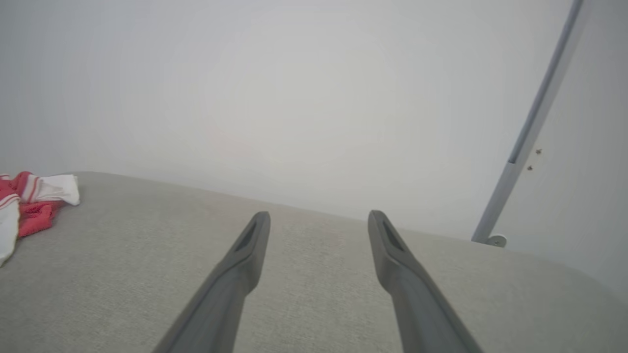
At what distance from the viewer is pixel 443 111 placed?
0.475 metres

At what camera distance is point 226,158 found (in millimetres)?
620

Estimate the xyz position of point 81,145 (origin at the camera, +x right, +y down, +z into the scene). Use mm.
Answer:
(-697, -90, 702)

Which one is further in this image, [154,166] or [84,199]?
[154,166]

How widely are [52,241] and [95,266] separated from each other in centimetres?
10.8

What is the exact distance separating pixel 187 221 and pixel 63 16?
0.625 meters

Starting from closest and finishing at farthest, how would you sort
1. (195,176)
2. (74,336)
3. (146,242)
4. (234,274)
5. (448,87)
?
1. (234,274)
2. (74,336)
3. (146,242)
4. (448,87)
5. (195,176)

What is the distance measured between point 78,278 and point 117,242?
0.065 m

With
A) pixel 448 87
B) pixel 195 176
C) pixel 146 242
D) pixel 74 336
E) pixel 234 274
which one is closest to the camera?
pixel 234 274

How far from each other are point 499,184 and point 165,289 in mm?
660

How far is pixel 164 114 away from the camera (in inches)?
23.83

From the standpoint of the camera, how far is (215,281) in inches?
2.81

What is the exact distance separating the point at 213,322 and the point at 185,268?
0.879ft

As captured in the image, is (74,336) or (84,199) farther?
(84,199)

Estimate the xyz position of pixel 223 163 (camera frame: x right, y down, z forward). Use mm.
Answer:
(-231, -32, 628)

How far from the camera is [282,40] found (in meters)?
0.485

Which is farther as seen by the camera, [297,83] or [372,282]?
[297,83]

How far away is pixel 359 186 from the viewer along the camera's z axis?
579 millimetres

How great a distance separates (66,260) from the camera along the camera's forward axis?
288mm

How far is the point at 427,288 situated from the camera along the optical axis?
0.067 metres

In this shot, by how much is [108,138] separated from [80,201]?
33.7cm

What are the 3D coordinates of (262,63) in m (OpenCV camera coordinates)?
(-0.106, -0.238, 0.509)

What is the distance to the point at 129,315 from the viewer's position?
0.228m
